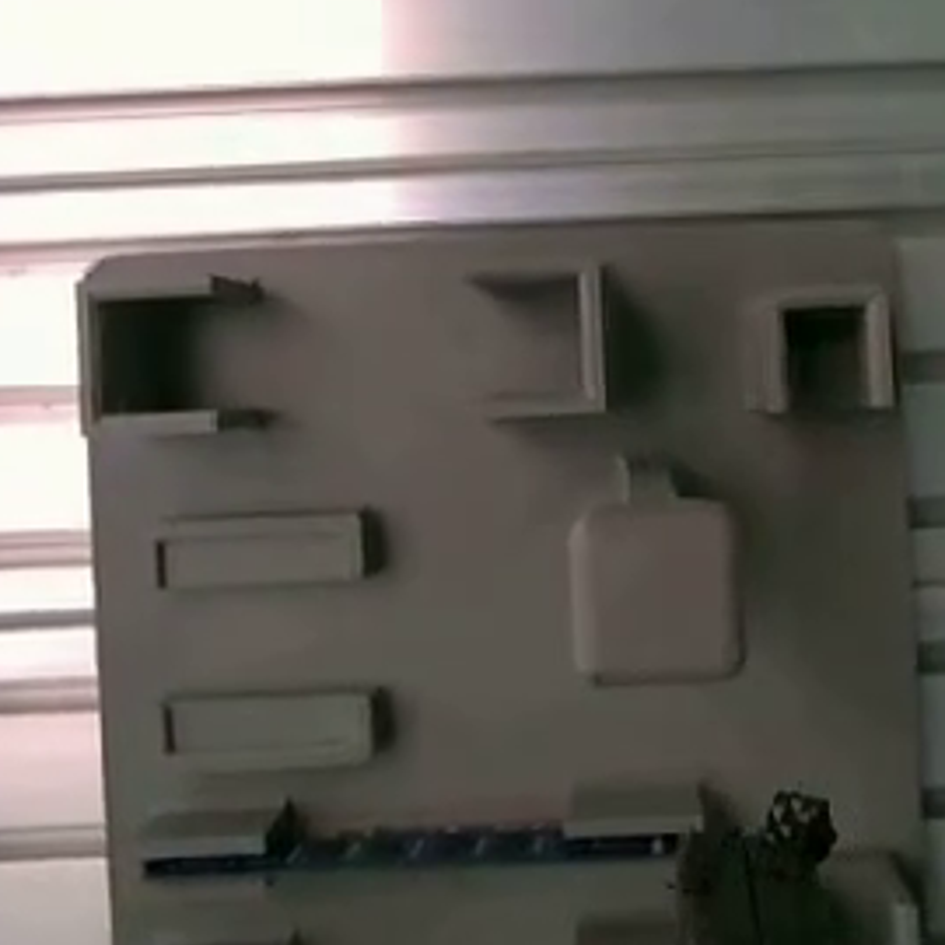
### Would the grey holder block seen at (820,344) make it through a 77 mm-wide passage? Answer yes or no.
Yes

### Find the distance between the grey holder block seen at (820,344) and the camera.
About 359 mm

